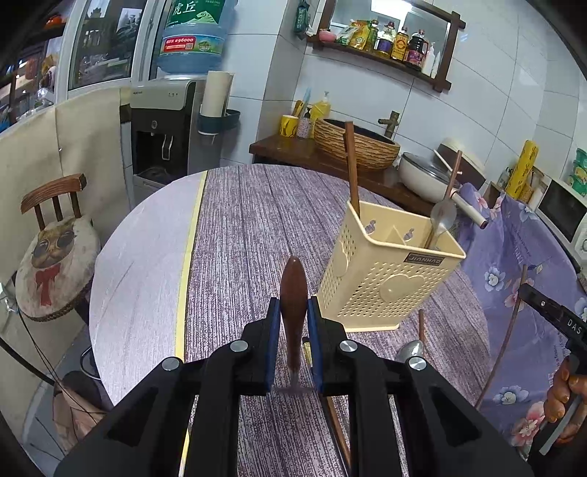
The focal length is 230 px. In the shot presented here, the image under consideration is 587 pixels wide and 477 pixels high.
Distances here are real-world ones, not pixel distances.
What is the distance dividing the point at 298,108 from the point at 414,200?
0.748 meters

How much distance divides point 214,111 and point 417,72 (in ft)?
3.143

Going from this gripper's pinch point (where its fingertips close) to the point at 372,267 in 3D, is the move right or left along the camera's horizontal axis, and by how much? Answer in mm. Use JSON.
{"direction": "right", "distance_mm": 72}

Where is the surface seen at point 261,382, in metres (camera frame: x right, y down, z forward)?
(-0.011, 0.045, 0.064)

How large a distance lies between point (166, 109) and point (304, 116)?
0.696 meters

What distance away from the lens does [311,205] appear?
20.51 inches

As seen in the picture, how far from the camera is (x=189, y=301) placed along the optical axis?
26.1 centimetres

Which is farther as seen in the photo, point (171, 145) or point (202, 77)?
point (171, 145)

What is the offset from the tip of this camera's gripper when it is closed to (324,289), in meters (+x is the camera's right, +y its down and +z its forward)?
(0.038, 0.019, 0.144)

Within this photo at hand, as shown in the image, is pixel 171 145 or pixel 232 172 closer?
pixel 232 172

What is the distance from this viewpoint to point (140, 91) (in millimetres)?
534

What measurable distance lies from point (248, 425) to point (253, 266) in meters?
0.223

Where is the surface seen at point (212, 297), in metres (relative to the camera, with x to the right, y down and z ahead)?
(-0.106, 0.066, 0.276)

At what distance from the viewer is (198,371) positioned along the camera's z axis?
6.7 cm

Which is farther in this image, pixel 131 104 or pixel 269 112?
pixel 269 112

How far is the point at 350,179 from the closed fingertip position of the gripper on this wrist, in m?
0.133

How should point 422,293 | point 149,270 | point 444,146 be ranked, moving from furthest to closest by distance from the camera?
point 444,146
point 149,270
point 422,293

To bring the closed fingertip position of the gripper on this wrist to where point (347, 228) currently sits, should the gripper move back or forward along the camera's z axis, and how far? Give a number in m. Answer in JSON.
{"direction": "forward", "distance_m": 0.091}

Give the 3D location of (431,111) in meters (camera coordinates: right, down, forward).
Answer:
(0.734, -0.720, 0.876)

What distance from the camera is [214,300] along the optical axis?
0.272 metres

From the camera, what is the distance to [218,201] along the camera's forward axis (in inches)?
17.48

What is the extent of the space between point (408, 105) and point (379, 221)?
43.20 inches

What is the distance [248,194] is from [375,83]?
98.6 cm

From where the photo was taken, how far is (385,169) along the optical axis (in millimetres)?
958

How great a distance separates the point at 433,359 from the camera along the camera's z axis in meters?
0.262

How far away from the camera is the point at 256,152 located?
0.833 m

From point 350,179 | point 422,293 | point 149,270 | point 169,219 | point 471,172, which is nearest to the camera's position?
point 350,179
